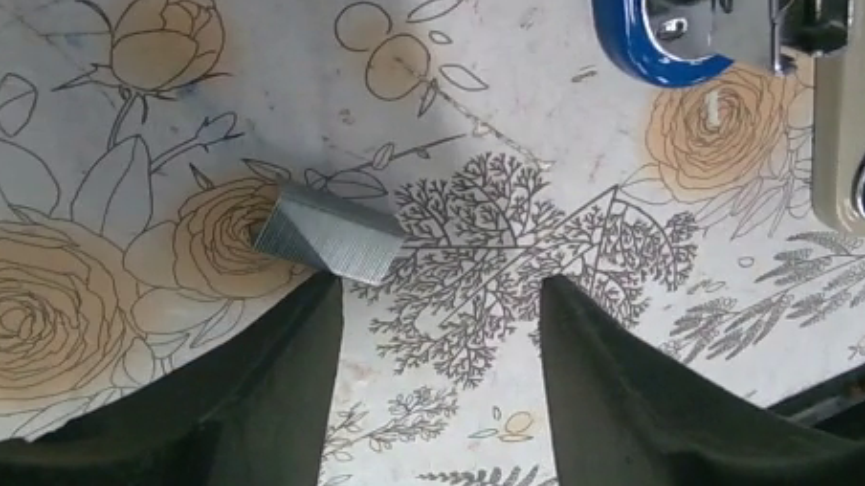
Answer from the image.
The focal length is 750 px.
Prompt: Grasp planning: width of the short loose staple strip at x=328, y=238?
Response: roughly 1.5 cm

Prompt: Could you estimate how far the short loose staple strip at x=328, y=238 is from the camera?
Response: I'd estimate 14.0 cm.

